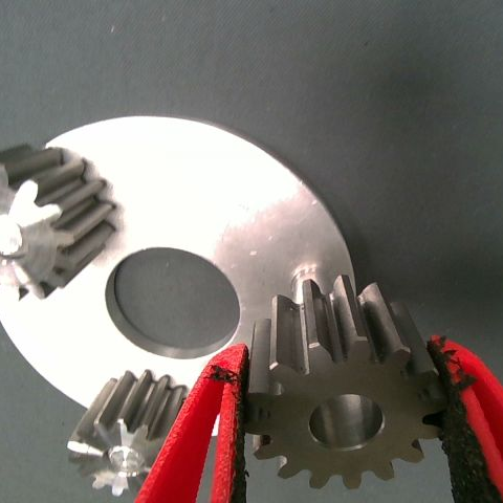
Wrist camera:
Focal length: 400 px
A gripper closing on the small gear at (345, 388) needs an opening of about 39 millimetres.
